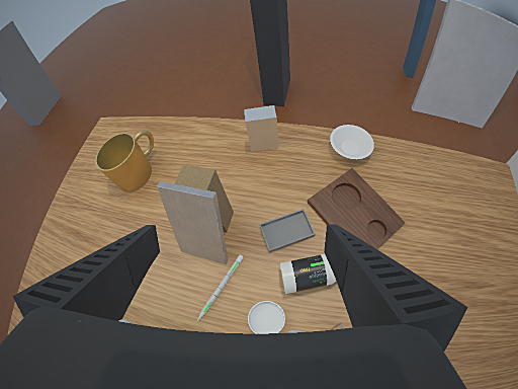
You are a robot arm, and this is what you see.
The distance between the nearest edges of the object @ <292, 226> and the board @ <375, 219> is 14 millimeters.
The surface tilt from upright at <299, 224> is 90°.
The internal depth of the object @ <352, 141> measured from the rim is 18 millimeters.
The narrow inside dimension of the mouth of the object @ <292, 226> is 42 millimeters.
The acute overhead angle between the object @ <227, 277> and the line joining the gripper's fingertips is 57°.
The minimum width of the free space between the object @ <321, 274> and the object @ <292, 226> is 28 millimeters.
